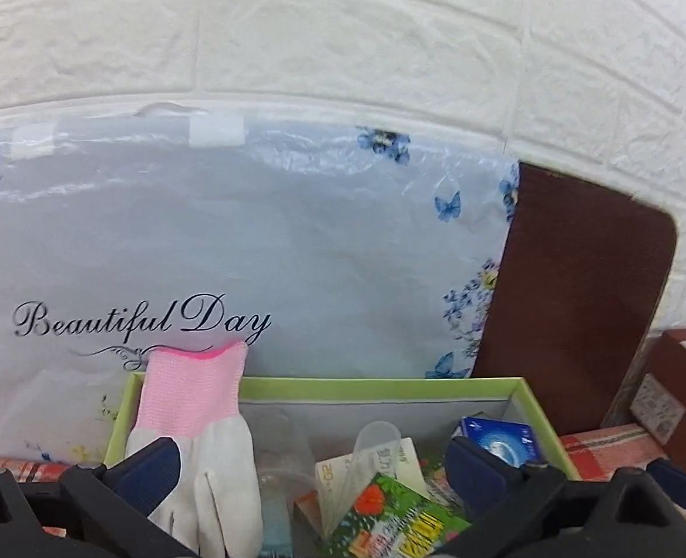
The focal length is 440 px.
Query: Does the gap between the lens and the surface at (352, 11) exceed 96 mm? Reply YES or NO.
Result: YES.
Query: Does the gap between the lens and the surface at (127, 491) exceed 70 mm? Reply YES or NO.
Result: YES.
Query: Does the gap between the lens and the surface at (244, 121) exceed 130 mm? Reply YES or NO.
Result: YES.
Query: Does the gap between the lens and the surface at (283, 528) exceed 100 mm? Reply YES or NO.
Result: YES.
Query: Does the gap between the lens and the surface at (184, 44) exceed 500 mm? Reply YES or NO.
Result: NO.
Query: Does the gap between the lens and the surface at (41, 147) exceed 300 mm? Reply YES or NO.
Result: NO.
